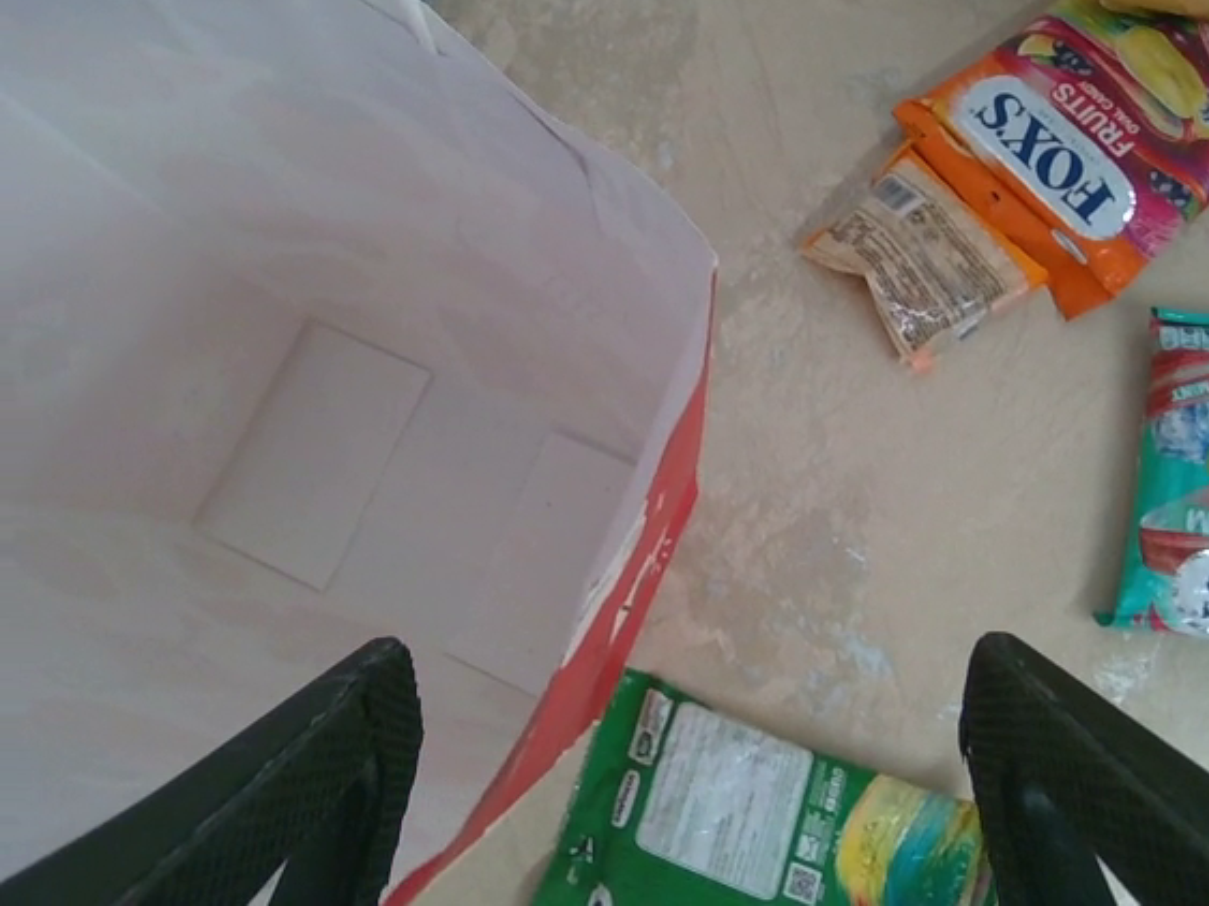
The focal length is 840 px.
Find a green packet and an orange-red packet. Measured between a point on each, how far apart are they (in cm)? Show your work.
Green packet: pixel (698, 810), depth ≈ 33.0 cm
Orange-red packet: pixel (1109, 121), depth ≈ 38.9 cm
Difference in the image plane ≈ 35.0 cm
Depth difference = 38.9 - 33.0 = 5.9 cm
Total distance = √(difference in the image plane² + depth difference²) = √(35.0² + 5.9²) = 35.5 cm
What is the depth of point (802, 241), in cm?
41.0
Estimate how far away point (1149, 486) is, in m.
0.36
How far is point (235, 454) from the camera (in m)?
0.39
